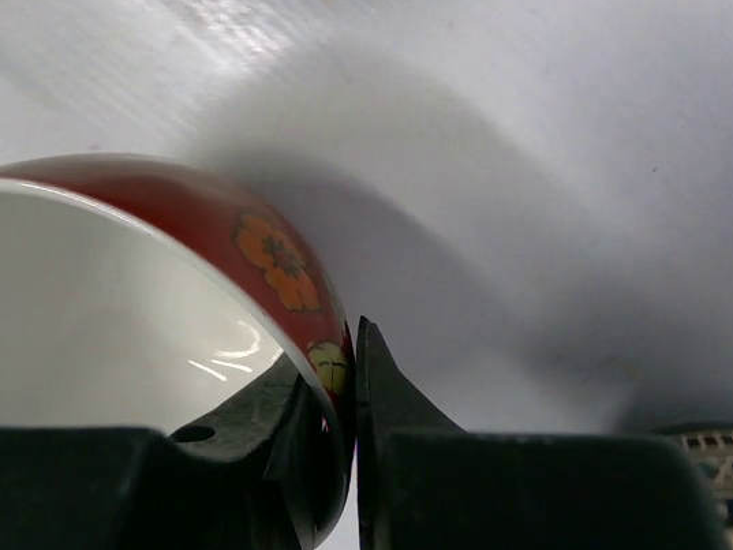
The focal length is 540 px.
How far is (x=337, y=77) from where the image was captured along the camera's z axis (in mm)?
148

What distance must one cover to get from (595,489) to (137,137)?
17.7 cm

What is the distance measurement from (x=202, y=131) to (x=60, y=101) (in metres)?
0.052

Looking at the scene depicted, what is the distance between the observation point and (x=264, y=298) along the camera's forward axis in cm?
9.6

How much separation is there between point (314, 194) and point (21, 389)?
3.99 inches

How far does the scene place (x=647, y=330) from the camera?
6.33 inches

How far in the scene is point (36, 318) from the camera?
0.489 ft

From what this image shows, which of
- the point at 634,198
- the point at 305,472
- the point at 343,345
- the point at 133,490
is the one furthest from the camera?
the point at 634,198

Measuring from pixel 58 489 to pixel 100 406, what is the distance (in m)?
0.151

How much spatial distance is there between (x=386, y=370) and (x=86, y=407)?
0.109 m

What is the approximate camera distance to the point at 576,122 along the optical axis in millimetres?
138

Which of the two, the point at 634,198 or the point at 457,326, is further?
the point at 457,326

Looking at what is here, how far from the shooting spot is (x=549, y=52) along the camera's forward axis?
13.2 cm

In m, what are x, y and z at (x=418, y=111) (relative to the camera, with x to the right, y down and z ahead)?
(0.014, -0.045, 0.147)

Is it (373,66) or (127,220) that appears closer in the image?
(127,220)

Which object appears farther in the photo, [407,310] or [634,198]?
[407,310]

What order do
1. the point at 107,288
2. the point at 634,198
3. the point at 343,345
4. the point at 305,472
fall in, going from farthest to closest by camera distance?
the point at 107,288, the point at 634,198, the point at 343,345, the point at 305,472

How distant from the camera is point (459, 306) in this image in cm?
17.3

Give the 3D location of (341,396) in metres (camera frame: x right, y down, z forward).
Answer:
(-0.004, 0.021, 0.092)

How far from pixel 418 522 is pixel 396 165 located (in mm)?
134

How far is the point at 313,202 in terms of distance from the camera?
16.9cm

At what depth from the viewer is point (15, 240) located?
0.132 m

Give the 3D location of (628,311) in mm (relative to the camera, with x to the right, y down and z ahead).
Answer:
(78, 11, 159)
